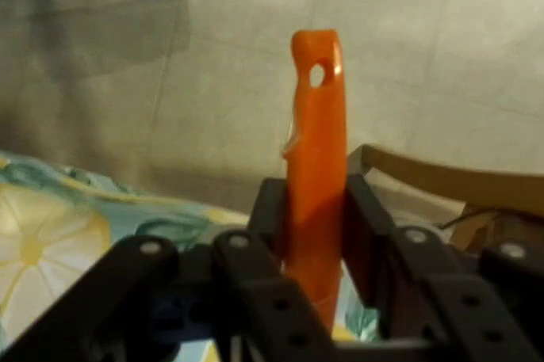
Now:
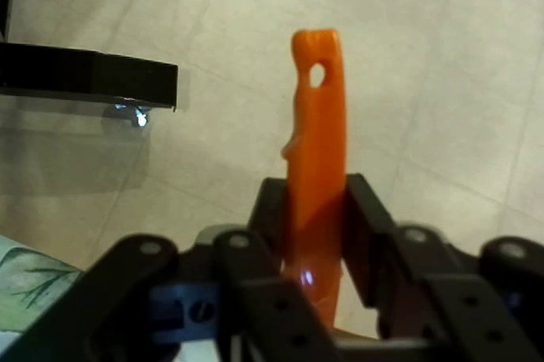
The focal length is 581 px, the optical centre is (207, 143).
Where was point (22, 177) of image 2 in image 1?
[70, 60]
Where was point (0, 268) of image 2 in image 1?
hidden
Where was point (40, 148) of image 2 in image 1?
[80, 27]
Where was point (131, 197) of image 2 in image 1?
[180, 59]
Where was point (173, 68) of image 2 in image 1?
out of view
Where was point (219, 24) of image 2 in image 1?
out of view
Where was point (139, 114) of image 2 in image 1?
out of view
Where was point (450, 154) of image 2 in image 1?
out of view
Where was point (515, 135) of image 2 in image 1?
out of view
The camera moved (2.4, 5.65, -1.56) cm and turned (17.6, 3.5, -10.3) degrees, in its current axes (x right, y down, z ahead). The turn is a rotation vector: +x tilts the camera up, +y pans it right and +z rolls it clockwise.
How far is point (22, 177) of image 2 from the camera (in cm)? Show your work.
Same point in image 1: (70, 60)
Lens distortion: small
Corrected for the turn = (70, 60) rotated by (-17.6, -3.5, 10.3) degrees = (34, 212)
Parallax in y = 212 - 177 = 35 px
Pixels from centre = 212 - 143 = 69 px
Depth = (focal length * move down - pixels from centre * move ahead) / parallax = (581 * 5.65 - 69 * (-1.56)) / 35 = (3282.65 - (-107.64)) / 35 = 3390.29 / 35 = 96.9 cm
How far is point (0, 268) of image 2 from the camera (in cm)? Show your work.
Same point in image 1: hidden, so can't triangulate
Depth ~ 22.4 cm
